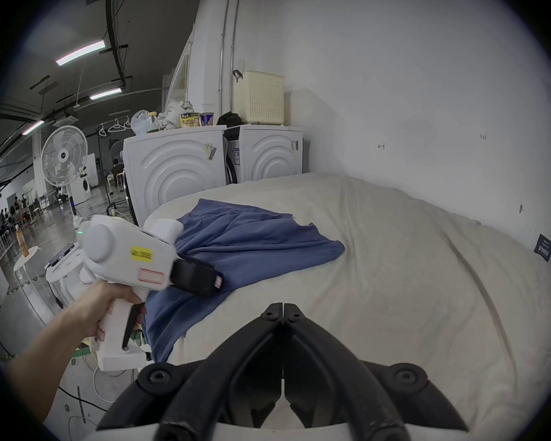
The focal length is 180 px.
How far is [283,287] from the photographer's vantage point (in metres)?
0.275

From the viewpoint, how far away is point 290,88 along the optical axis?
137.6cm

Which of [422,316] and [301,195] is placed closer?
[422,316]

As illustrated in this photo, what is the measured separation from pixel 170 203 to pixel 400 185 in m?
1.262

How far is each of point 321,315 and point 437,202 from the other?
3.368 feet

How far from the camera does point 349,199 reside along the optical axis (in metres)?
0.663

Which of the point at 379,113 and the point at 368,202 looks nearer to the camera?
the point at 368,202

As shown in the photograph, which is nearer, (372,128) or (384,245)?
(384,245)

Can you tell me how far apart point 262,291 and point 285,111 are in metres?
1.720

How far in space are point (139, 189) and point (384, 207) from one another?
1.117 meters

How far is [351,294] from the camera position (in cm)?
24.9

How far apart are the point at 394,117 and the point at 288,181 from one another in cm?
78.8

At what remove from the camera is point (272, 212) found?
0.543 metres

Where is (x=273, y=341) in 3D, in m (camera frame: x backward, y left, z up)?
(-0.076, 0.002, -0.061)

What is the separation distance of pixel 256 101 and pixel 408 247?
4.545 ft

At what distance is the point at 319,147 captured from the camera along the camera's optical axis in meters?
1.352

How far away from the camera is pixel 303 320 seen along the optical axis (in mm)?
86

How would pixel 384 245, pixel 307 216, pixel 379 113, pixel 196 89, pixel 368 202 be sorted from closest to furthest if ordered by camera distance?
pixel 384 245 → pixel 307 216 → pixel 368 202 → pixel 379 113 → pixel 196 89

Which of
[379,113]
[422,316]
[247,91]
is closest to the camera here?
[422,316]

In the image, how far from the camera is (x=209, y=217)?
1.632ft

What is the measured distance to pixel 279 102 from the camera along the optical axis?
1301 mm

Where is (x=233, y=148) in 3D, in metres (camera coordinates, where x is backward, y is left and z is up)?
(-1.039, 0.262, 0.448)

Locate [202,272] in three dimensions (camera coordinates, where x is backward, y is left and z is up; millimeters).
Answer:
(-228, 102, -71)
